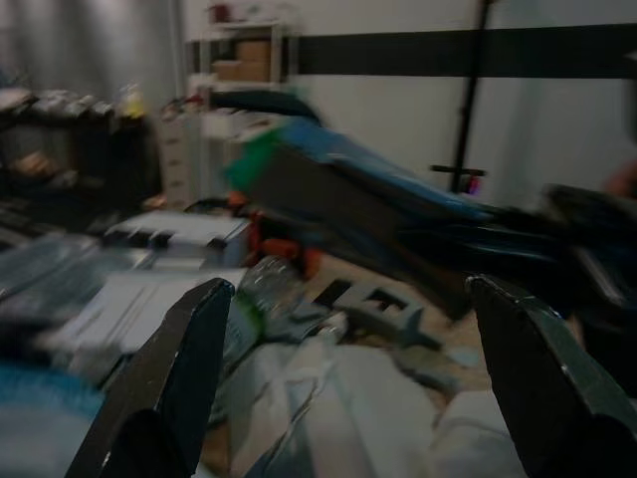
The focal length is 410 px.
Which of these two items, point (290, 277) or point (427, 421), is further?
point (290, 277)

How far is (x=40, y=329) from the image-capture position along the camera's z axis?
1.113 ft

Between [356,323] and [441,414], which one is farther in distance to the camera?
[356,323]

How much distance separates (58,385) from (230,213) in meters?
0.43

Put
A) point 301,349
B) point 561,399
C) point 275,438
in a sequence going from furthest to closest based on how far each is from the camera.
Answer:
point 301,349
point 275,438
point 561,399

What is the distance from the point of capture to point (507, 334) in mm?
88

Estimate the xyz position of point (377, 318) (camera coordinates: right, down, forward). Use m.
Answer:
(0.057, 0.081, 0.405)

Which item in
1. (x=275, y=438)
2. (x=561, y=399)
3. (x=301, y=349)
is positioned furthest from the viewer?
(x=301, y=349)

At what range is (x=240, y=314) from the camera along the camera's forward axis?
34.1 centimetres

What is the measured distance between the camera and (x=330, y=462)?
0.863ft

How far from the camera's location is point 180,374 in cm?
7.1

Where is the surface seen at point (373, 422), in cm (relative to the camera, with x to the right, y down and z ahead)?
(4.1, 14.4, 31.0)

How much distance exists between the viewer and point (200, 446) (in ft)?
0.25

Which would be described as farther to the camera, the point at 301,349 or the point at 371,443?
the point at 301,349

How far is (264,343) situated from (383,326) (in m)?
0.12

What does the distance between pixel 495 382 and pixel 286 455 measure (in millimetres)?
221

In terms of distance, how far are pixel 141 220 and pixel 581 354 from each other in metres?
0.59

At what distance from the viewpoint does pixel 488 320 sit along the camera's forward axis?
9.8cm

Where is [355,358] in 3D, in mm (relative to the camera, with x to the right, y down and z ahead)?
(31, 112, 368)

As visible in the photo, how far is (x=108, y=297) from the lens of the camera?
35.9 centimetres

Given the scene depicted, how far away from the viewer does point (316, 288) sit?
538 mm

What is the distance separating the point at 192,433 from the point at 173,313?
0.94 inches

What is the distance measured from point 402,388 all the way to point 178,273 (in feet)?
0.77
